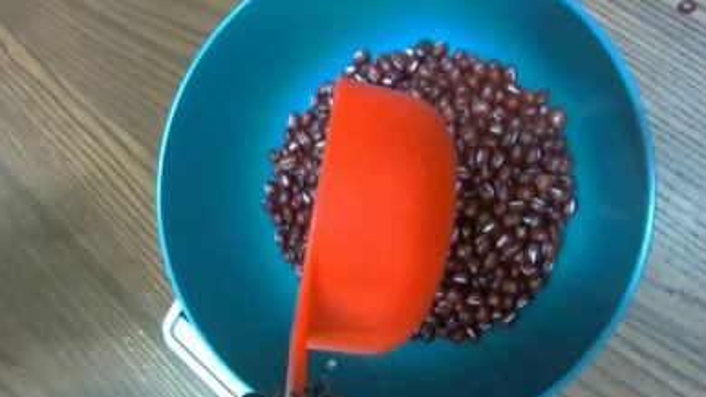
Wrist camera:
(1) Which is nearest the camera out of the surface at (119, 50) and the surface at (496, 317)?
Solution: surface at (496, 317)
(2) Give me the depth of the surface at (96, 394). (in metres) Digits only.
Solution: 0.346
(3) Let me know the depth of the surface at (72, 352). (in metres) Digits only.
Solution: 0.353
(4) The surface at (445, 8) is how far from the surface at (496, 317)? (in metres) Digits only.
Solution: 0.120
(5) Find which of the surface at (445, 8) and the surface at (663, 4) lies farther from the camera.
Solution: surface at (663, 4)
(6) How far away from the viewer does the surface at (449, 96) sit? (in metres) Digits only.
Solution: 0.235
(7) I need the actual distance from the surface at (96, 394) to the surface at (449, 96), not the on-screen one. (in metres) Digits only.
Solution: 0.273
